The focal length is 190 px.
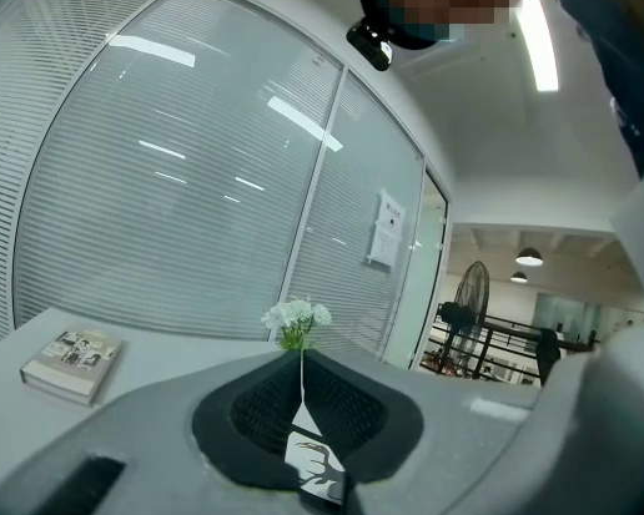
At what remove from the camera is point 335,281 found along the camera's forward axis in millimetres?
1004

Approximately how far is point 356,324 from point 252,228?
2.880ft

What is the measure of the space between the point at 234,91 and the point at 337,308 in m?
1.153

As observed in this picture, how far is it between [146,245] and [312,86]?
103.9 cm

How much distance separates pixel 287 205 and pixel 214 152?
35.6 cm

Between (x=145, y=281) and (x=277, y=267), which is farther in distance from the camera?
(x=277, y=267)

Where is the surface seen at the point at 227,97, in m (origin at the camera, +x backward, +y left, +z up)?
(-0.544, 0.348, 0.626)

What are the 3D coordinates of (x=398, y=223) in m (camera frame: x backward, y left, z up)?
(-1.334, -0.563, 0.245)

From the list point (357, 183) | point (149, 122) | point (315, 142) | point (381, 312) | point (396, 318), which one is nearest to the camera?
point (149, 122)

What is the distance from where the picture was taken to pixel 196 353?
48.8 cm

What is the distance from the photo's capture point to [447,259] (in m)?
2.176

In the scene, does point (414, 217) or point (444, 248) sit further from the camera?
point (444, 248)

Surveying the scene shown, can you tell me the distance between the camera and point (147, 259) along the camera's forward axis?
1.539 feet

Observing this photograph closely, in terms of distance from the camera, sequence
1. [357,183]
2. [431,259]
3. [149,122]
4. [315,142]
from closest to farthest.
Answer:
[149,122] → [315,142] → [357,183] → [431,259]

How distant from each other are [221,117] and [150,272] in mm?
617

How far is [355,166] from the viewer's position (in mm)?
1003

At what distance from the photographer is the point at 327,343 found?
103.1cm

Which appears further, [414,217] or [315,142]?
[414,217]

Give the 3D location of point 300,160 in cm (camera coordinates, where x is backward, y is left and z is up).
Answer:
(-78.2, 9.1, 43.6)

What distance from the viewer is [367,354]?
4.334 ft

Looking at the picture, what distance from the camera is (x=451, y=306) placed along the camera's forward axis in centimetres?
125.1

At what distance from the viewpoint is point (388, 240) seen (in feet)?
4.168

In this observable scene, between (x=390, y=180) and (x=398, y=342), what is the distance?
1.457m
